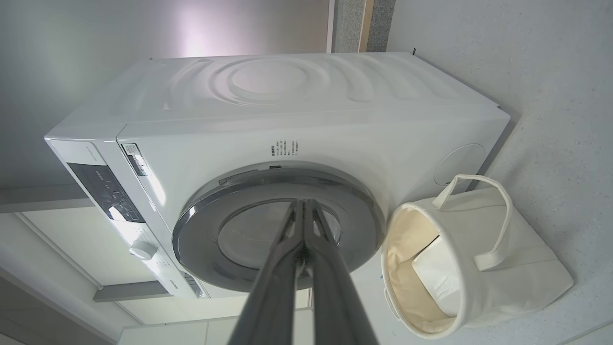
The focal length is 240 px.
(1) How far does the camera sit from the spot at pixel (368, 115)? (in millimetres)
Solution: Its depth is about 428 mm.
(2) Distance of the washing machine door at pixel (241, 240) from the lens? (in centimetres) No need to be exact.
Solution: The washing machine door at pixel (241, 240) sits about 61 cm away.
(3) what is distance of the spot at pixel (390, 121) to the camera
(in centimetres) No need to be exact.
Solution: Roughly 41 cm from the viewpoint.
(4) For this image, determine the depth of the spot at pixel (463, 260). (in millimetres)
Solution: The camera is 355 mm from the spot at pixel (463, 260).
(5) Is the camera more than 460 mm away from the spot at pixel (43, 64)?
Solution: yep
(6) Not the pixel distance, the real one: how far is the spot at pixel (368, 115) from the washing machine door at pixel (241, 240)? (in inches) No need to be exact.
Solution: About 17 in, straight-line.
